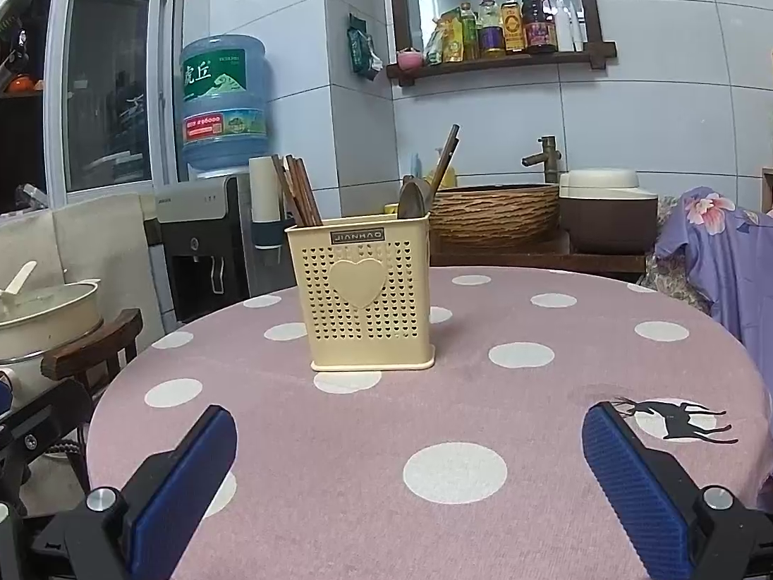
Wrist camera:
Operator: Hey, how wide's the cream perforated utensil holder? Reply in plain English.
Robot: I'd say 5.2 in.
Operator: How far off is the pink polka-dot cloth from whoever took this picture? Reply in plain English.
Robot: Estimated at 9.3 in.
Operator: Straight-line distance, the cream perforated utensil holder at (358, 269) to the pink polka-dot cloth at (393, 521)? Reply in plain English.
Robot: Somewhere around 9.8 in.
